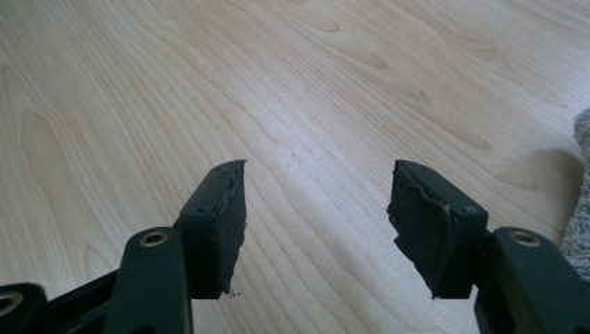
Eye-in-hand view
Depth comparison of the surface at [514, 105] and the surface at [390, 276]: the farther is the surface at [514, 105].
Looking through the camera, the surface at [195, 248] is about 7.0 centimeters away.
From the viewpoint of this photo, the surface at [249, 176] is 18.5 centimeters away.
The depth of the surface at [96, 234] is 17.9 centimeters.
The Euclidean distance from the surface at [514, 105] to the surface at [579, 235] measures 8.6 centimeters.
The scene depth at the surface at [579, 235] is 14.0 centimeters.
